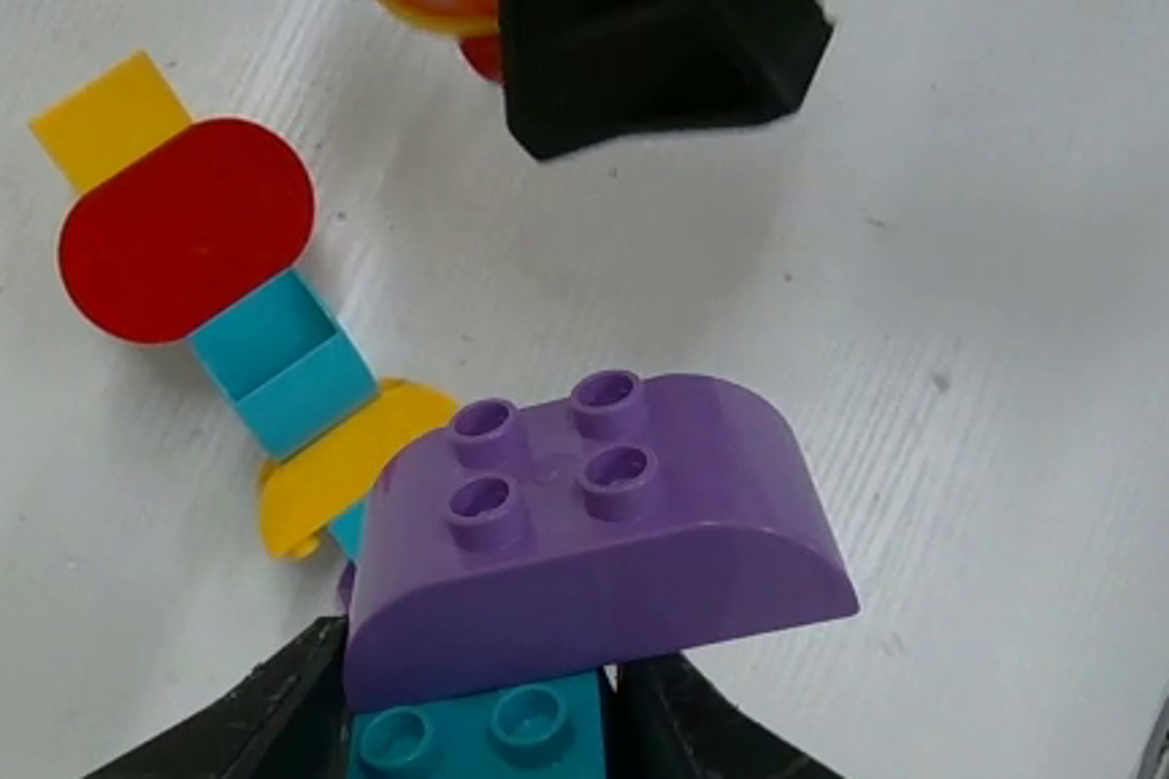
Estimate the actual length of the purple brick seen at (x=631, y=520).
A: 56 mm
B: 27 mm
A
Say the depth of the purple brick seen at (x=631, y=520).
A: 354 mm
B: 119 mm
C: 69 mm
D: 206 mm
B
